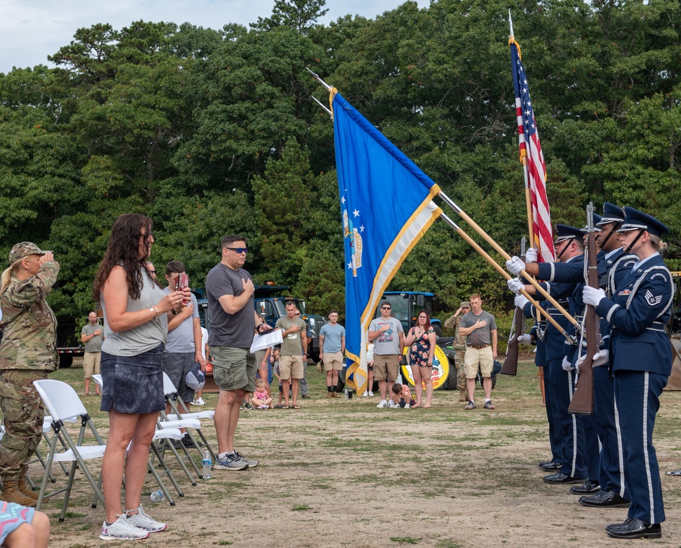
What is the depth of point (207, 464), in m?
7.742
